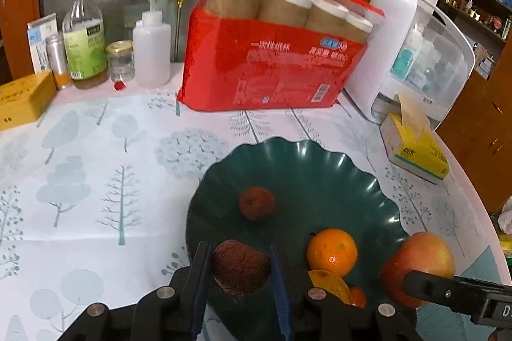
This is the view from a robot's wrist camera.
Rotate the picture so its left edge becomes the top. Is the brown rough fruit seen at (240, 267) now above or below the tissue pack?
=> above
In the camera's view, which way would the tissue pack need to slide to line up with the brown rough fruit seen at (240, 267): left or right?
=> left
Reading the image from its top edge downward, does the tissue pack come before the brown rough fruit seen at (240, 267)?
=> yes
